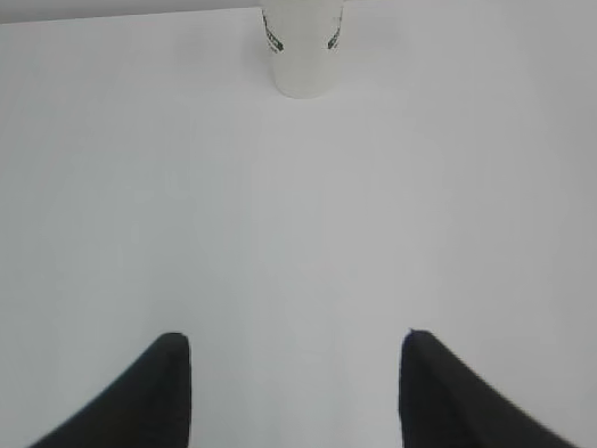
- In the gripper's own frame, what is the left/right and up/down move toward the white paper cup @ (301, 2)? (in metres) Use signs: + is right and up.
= (0.008, 0.078)
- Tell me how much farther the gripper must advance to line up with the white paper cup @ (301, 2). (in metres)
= 0.370
